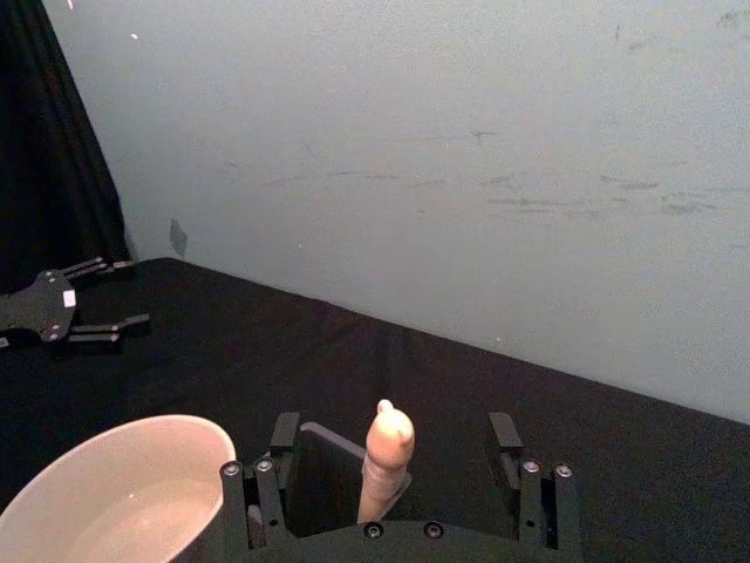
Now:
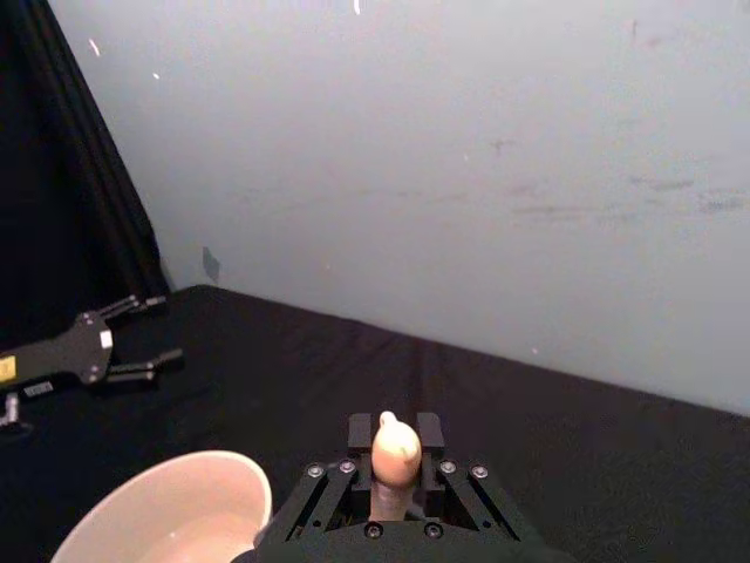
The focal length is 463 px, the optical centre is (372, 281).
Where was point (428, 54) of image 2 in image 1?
[418, 39]
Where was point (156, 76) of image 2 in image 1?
[134, 37]
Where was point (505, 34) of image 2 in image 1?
[495, 26]
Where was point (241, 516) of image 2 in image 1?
[206, 482]
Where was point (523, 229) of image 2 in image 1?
[496, 219]
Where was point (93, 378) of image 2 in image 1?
[53, 336]
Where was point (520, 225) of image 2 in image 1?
[494, 215]
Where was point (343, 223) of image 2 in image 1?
[319, 203]
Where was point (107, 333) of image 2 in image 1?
[70, 293]
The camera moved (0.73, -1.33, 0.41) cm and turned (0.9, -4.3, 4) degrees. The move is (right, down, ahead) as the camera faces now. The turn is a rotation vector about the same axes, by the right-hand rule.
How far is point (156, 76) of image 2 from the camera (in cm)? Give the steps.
Same point in image 1: (134, 37)
Lens distortion: small
Corrected for the turn = (134, 37) rotated by (-0.9, 4.3, -4) degrees = (163, 70)
Disparity in x = 163 - 156 = 7 px, too small to triangulate
Estimated depth ~ 70.8 cm
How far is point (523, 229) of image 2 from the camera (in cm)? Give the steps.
Same point in image 1: (496, 219)
Lens distortion: small
Corrected for the turn = (496, 219) rotated by (-0.9, 4.3, -4) degrees = (529, 215)
Disparity in y = 215 - 229 = -14 px
Pixels from centre = 215 - 281 = -66 px
Depth = (focal length * move down - pixels from centre * move ahead) / disparity = (463 * (-1.33) - (-66) * 0.41) / (-14) = (-615.79 - (-27.06)) / (-14) = -588.73 / (-14) = 42.1 cm
